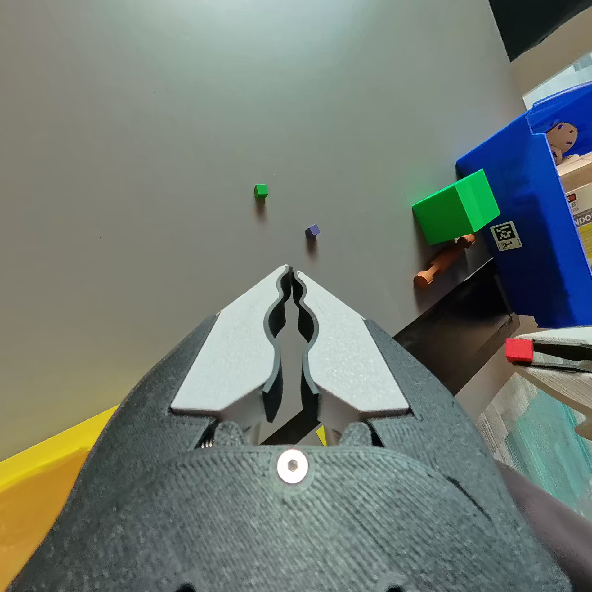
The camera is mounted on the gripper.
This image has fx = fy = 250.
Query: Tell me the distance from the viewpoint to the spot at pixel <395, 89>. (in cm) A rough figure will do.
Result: 34 cm
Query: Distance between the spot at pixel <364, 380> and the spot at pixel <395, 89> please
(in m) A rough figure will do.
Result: 0.42 m
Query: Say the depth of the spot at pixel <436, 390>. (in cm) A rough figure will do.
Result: 7 cm
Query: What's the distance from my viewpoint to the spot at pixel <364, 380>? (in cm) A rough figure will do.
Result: 7 cm
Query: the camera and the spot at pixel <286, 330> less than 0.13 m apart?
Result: no
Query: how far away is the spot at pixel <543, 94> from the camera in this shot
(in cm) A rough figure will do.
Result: 201 cm
